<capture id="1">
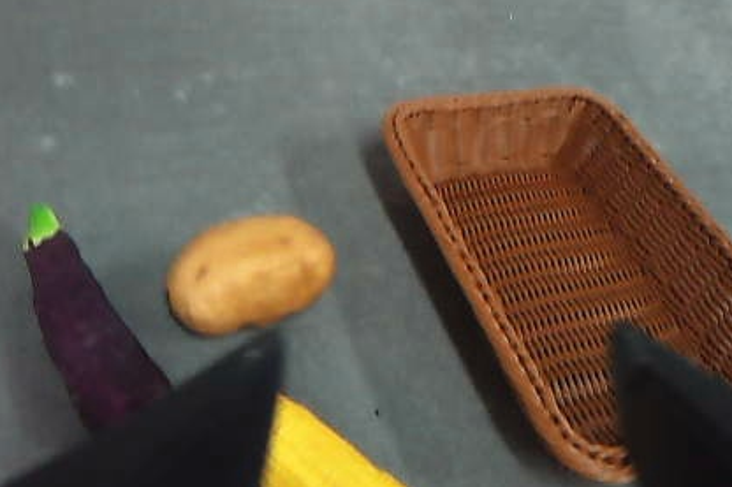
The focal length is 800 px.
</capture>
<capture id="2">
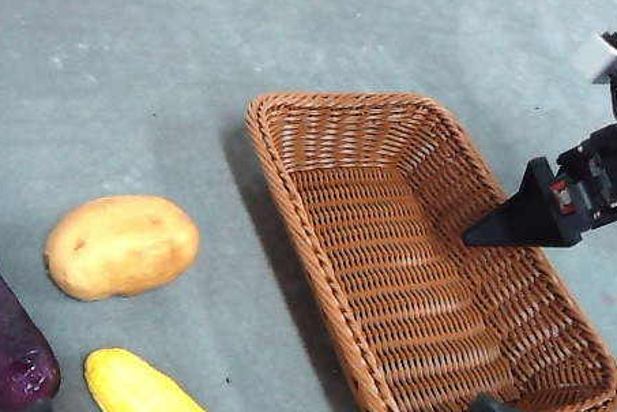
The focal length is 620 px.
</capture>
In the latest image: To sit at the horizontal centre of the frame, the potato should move right.
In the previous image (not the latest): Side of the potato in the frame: left.
